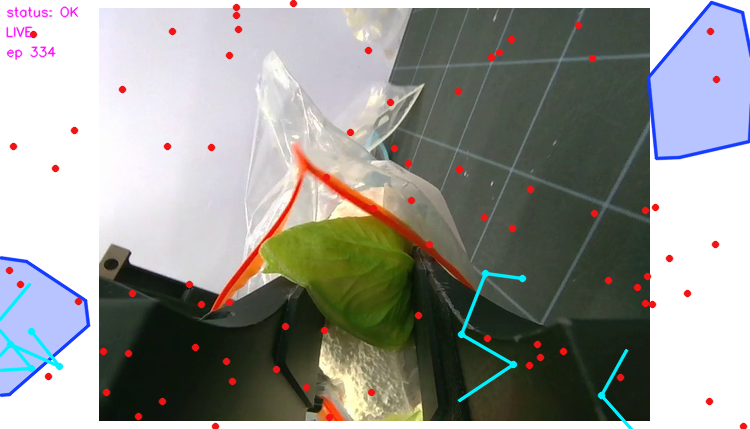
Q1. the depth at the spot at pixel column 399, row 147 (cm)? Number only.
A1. 58.0

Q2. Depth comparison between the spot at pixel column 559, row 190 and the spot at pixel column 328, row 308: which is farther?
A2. spot at pixel column 559, row 190

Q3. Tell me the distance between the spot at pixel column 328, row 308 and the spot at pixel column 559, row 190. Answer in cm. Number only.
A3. 25.1

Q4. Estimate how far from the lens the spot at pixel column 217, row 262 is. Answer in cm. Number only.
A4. 78.0

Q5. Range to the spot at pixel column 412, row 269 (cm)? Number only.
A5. 12.1

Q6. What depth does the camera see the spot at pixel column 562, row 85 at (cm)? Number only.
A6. 29.9

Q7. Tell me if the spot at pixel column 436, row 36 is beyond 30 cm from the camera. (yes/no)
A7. Yes.

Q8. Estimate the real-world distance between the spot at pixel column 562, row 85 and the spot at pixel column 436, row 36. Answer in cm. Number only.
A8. 30.4

